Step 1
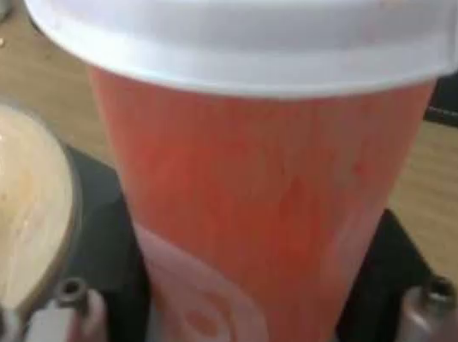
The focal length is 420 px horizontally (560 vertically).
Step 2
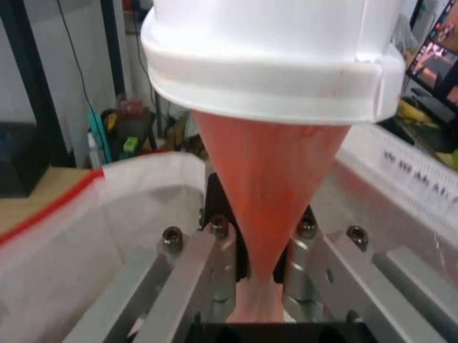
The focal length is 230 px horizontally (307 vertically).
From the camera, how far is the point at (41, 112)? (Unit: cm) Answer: 68.5
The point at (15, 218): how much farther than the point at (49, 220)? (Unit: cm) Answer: 35.3
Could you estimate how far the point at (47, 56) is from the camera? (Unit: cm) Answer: 73.8
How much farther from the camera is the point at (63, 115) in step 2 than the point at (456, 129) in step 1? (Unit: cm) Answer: 51.2
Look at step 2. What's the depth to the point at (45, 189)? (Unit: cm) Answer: 59.5
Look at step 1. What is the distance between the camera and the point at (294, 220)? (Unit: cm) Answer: 6.8
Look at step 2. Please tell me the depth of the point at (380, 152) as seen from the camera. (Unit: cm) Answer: 23.2
